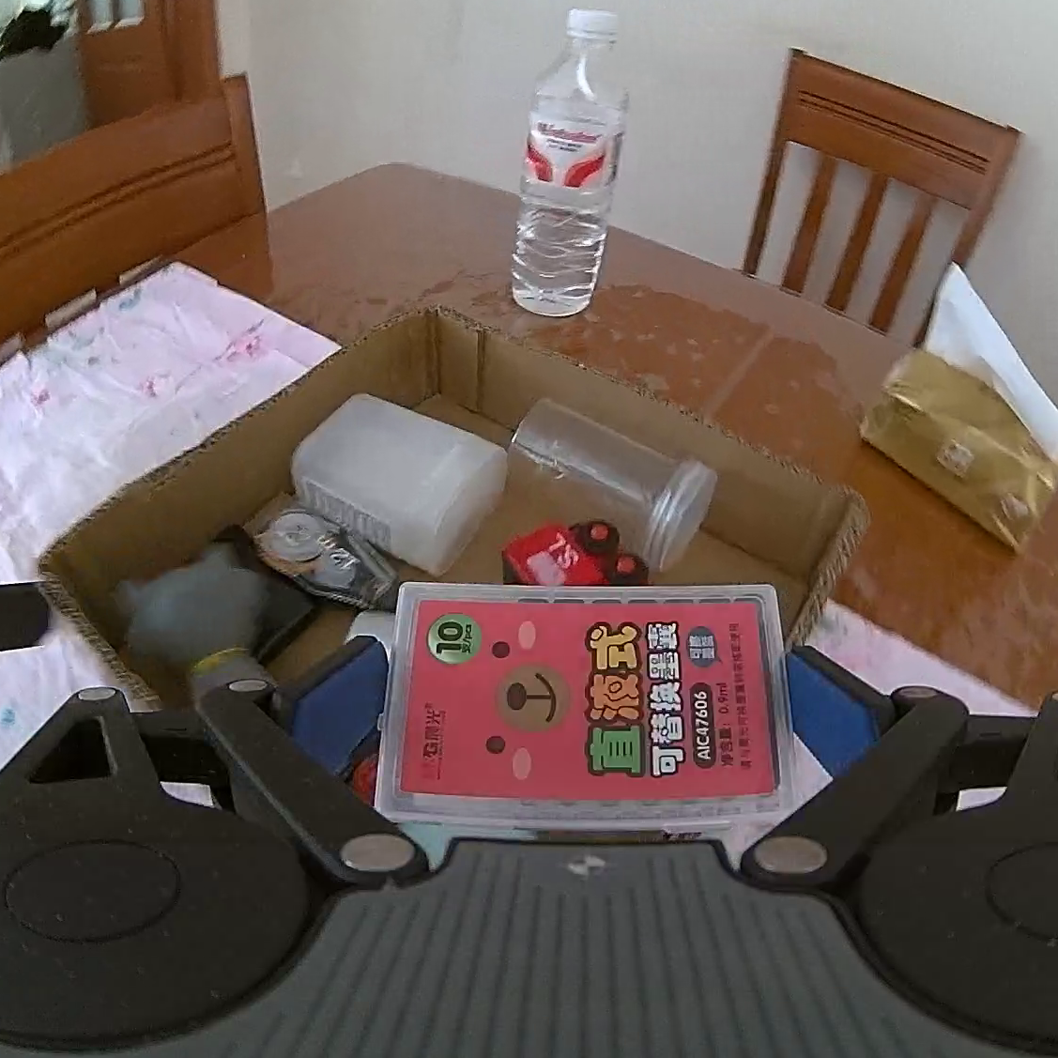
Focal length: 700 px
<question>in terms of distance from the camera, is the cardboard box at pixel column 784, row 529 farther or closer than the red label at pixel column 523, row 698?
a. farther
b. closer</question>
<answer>a. farther</answer>
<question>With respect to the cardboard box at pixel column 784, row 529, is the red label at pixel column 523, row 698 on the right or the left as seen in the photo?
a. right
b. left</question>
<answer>b. left</answer>
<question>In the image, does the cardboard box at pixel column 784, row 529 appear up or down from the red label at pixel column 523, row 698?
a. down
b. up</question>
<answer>b. up</answer>
